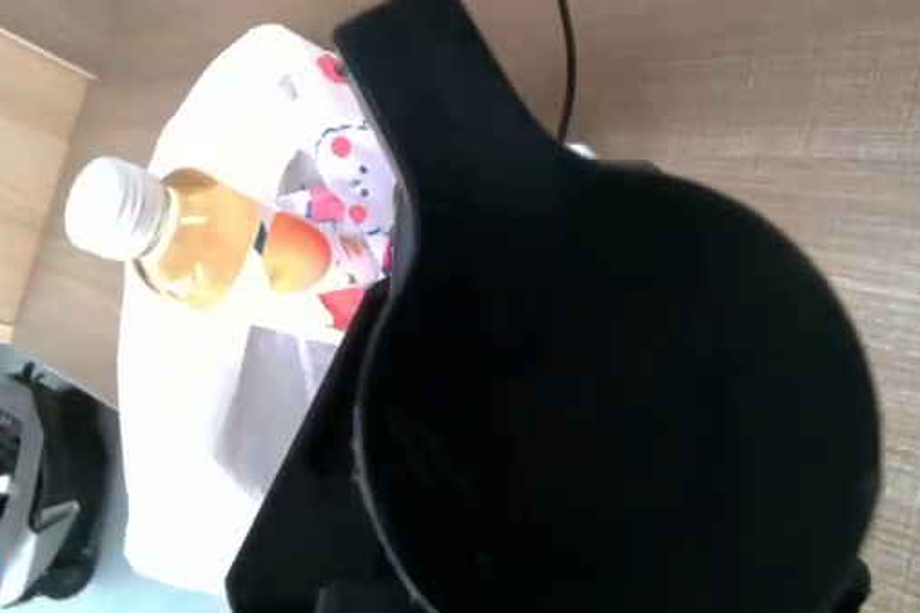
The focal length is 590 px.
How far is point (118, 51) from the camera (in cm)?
65.8
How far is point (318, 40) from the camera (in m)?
0.451
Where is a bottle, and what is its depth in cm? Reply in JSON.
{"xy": [178, 225], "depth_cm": 25.0}
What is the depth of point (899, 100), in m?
0.231
